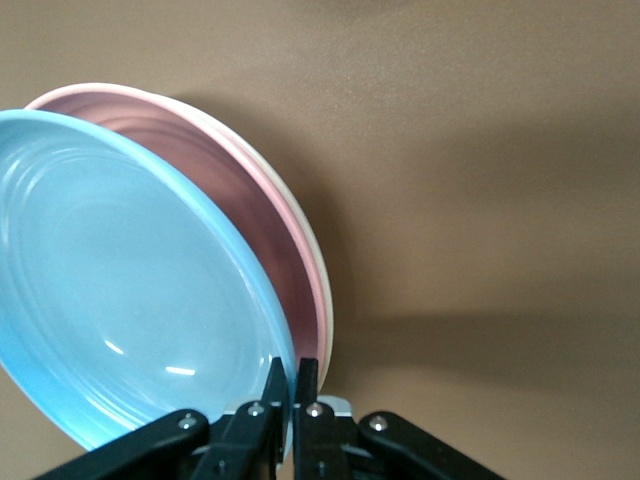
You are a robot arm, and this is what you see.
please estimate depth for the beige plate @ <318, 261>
16 centimetres.
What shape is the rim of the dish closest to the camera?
Its rim is round, looking like an oval from this angle.
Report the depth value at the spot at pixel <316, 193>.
18 centimetres.
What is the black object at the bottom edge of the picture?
It is a gripper with two black jaws.
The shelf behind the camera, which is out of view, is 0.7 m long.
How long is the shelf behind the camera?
0.7 m
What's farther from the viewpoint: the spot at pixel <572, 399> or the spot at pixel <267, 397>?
The spot at pixel <572, 399>.
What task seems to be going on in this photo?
A gripper seems to be grasping or handling stacked plates.
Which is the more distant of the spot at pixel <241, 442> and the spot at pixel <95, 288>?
The spot at pixel <95, 288>.
